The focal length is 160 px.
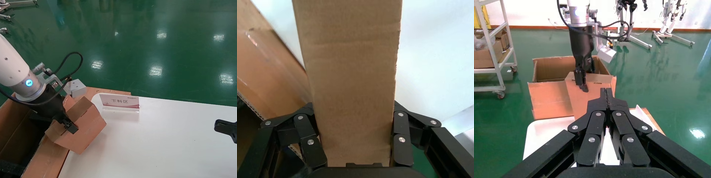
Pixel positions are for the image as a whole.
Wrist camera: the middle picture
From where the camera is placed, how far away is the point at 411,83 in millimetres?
420

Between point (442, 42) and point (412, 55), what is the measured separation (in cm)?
7.1

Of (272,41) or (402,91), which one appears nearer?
(272,41)

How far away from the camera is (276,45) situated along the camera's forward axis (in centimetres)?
31.9

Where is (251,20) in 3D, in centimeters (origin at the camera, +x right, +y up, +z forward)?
(-22.5, 14.9, 32.9)

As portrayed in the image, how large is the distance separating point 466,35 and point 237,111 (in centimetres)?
61.5

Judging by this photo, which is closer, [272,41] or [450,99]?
[272,41]

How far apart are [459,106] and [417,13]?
0.914 ft

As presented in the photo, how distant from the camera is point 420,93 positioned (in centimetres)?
43.4

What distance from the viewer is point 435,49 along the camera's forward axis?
1.283 ft

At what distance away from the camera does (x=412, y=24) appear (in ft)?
1.189

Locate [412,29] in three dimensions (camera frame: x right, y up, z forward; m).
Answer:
(0.124, 0.131, 0.367)

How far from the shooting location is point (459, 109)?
0.464m

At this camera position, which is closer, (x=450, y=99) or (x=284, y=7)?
(x=284, y=7)

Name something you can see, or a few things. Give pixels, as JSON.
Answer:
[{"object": "small box", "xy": [351, 74]}]

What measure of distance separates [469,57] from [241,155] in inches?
25.01

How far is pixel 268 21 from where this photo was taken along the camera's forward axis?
328mm

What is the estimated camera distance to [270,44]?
0.303 m
